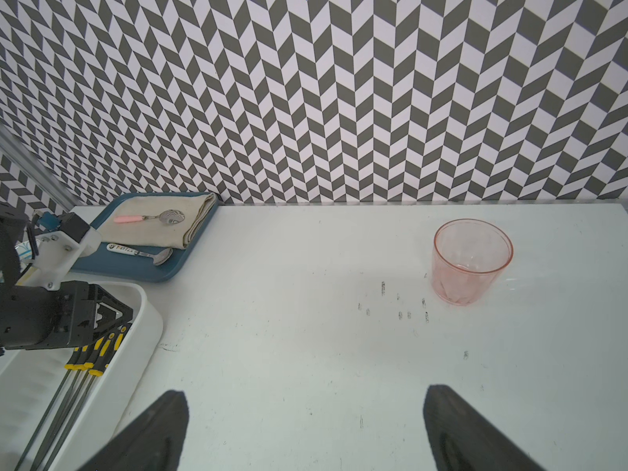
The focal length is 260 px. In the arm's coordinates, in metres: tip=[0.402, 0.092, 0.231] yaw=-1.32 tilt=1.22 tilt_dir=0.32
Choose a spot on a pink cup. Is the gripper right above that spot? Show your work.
Pink cup: at (471, 260)
Spot straight below the gripper: (337, 468)
Offset right in the picture ≈ 0.190 m
Offset up in the picture ≈ 0.182 m
Picture right, in the arm's axes = (cos(yaw), sin(yaw)) = (cos(-1.32), sin(-1.32)) = (0.248, -0.969)
Picture up, in the arm's axes = (-sin(yaw), cos(yaw)) = (0.969, 0.248)
Move = offset right × picture right + offset up × picture up = 0.190 × (0.248, -0.969) + 0.182 × (0.969, 0.248) = (0.223, -0.139) m
Target = tip + move = (0.402, 0.092) + (0.223, -0.139) = (0.625, -0.047) m
Distance to move = √(0.223² + (-0.139)²) = 0.263 m
Lined up (within 0.02 m)? 0.263 ≥ 0.02, so no
